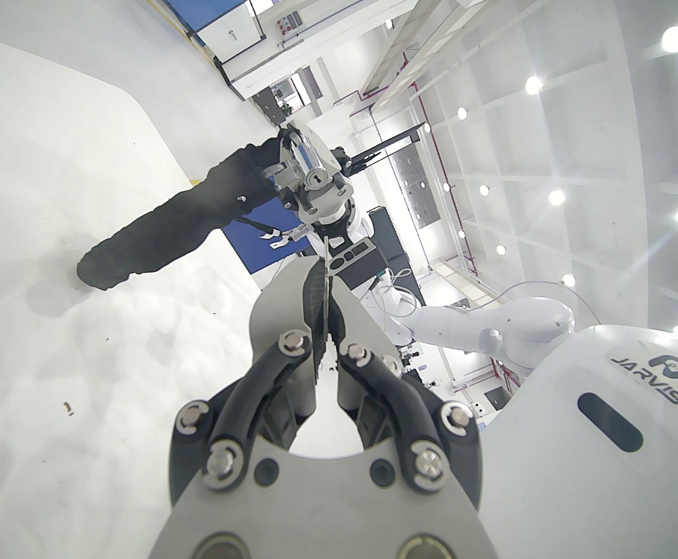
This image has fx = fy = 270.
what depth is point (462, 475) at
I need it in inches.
2.4 in
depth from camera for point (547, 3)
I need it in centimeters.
241.2 cm
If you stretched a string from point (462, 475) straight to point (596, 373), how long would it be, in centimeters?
33.9 cm
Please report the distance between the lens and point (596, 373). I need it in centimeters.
28.4 cm
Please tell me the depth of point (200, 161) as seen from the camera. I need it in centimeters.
220.9 cm
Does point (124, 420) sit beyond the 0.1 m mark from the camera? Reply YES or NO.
YES
